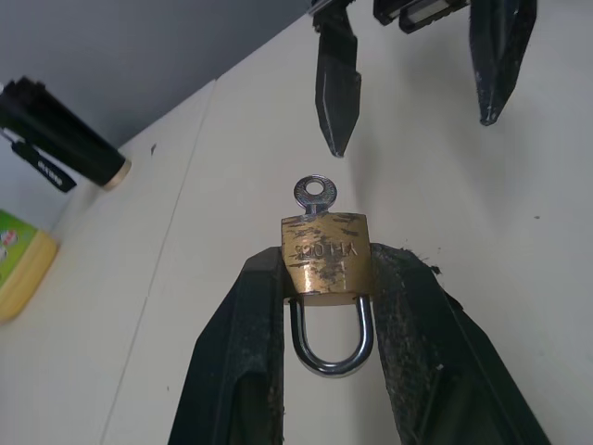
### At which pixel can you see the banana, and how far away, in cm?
The camera can't see the banana from here.

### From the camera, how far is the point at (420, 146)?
About 23.9 centimeters

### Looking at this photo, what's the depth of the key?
About 12.2 centimeters

